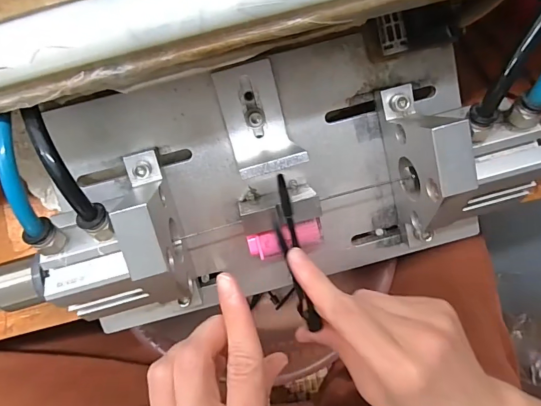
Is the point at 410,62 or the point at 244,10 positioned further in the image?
the point at 410,62

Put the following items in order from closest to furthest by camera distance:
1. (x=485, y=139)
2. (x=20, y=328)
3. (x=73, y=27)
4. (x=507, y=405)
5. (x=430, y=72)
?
(x=73, y=27), (x=485, y=139), (x=507, y=405), (x=430, y=72), (x=20, y=328)

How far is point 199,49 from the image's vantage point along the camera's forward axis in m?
0.164

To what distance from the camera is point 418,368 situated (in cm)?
20.1

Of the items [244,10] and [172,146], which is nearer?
[244,10]

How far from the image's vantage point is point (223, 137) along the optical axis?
25.2 centimetres

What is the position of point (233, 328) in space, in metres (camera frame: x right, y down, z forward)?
(-0.018, 0.059, 0.194)

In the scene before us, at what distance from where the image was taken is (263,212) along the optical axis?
0.242 metres

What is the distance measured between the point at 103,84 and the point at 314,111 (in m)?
0.137

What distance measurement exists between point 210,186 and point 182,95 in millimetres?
63

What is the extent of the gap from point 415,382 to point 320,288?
61 mm

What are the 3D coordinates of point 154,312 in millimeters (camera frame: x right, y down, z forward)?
(-83, 77, 283)

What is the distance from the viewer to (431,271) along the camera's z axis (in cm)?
45.6

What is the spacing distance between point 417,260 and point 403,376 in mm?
290

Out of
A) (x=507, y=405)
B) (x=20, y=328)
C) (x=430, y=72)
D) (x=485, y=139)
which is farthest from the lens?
(x=20, y=328)

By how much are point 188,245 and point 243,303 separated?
0.088 metres

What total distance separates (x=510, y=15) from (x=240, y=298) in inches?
11.01

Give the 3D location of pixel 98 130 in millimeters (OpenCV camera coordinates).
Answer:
(-111, -47, 243)

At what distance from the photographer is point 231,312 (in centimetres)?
19.5

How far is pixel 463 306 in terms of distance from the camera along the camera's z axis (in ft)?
1.410

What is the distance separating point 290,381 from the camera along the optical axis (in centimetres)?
51.6

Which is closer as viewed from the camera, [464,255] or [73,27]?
[73,27]

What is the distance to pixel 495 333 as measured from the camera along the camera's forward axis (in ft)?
1.422
